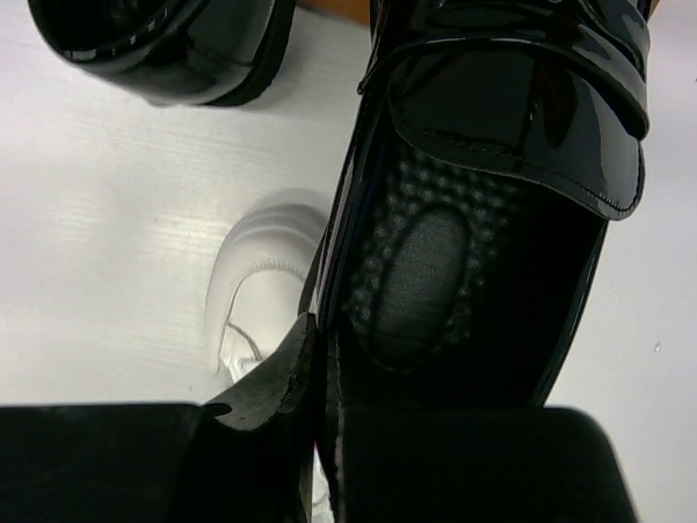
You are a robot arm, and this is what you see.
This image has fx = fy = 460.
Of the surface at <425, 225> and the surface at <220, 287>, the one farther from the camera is the surface at <220, 287>.
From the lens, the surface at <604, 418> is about 33.2 cm away.
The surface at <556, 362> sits 15.4 cm from the camera.
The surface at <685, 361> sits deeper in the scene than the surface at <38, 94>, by 6.1 cm.
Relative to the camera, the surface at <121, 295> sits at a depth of 29.9 cm.
